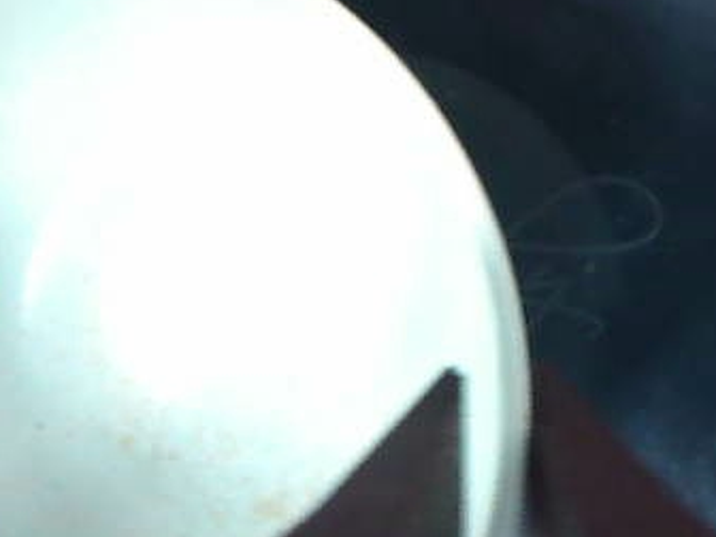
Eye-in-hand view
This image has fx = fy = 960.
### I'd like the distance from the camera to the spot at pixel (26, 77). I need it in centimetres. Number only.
14.9

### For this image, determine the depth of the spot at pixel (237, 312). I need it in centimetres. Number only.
16.4

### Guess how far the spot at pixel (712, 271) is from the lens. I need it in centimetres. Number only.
15.0

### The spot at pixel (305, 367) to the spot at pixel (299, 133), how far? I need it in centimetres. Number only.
3.8

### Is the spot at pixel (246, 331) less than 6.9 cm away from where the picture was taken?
Nope

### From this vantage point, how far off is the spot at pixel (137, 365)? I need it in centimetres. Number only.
16.9

